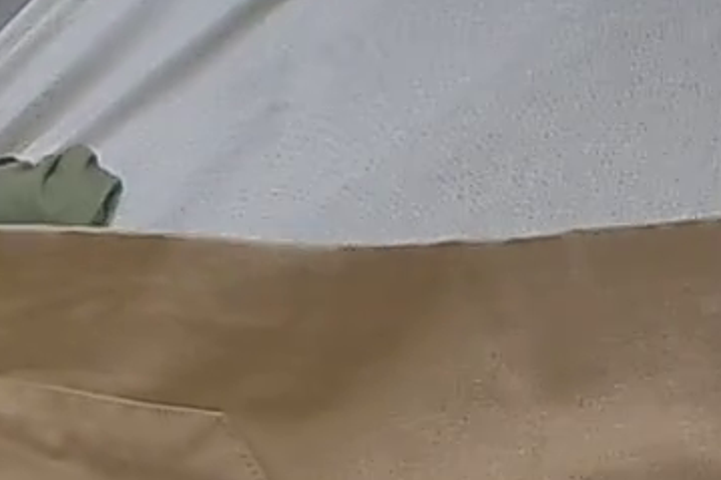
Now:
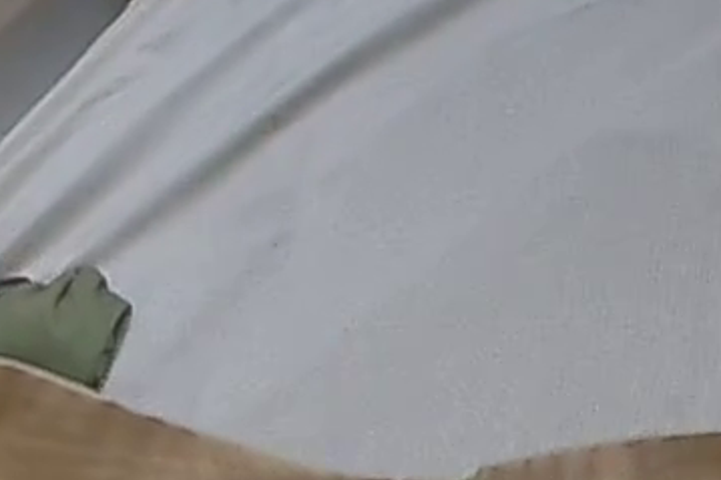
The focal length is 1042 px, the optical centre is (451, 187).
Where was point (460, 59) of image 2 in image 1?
out of view
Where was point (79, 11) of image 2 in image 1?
out of view
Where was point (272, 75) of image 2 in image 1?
out of view
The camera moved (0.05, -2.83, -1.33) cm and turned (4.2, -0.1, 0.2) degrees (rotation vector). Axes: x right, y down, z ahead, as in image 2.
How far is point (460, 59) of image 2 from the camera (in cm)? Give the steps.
Same point in image 1: out of view, so can't triangulate
Depth: about 58.6 cm
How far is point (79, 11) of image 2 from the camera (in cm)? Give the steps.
Same point in image 1: out of view, so can't triangulate
Depth: about 129.9 cm
